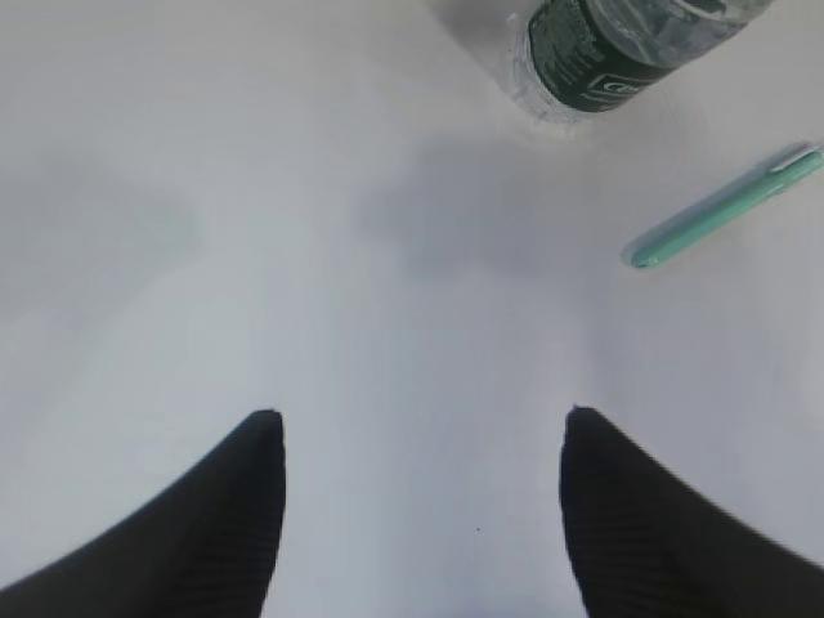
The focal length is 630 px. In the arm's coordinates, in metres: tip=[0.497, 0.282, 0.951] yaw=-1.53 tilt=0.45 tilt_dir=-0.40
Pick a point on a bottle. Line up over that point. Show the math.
Bottle: at (594, 52)
Where the gripper would land: (342, 373)
Error right in the image ≈ 0.091 m
Error up in the image ≈ 0.130 m
Image right, in the arm's axes = (cos(yaw), sin(yaw)) = (cos(-1.53), sin(-1.53)) = (0.041, -0.999)
Image up, in the arm's axes = (-sin(yaw), cos(yaw)) = (0.999, 0.041)
Move = error right × image right + error up × image up = 0.091 × (0.041, -0.999) + 0.130 × (0.999, 0.041) = (0.134, -0.086) m
Target = tip + move = (0.497, 0.282) + (0.134, -0.086) = (0.631, 0.196) m
Distance to move = √(0.134² + (-0.086)²) = 0.159 m
Lined up before moving (within 0.02 m)? 0.159 ≥ 0.02, so no
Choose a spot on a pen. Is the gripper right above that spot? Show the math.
Pen: at (802, 164)
Where the gripper would land: (342, 373)
Error right in the image ≈ 0.239 m
Error up in the image ≈ 0.107 m
Image right, in the arm's axes = (cos(yaw), sin(yaw)) = (cos(-1.53), sin(-1.53)) = (0.041, -0.999)
Image up, in the arm's axes = (-sin(yaw), cos(yaw)) = (0.999, 0.041)
Move = error right × image right + error up × image up = 0.239 × (0.041, -0.999) + 0.107 × (0.999, 0.041) = (0.117, -0.234) m
Target = tip + move = (0.497, 0.282) + (0.117, -0.234) = (0.614, 0.048) m
Distance to move = √(0.117² + (-0.234)²) = 0.262 m
Lined up (within 0.02 m)? 0.262 ≥ 0.02, so no
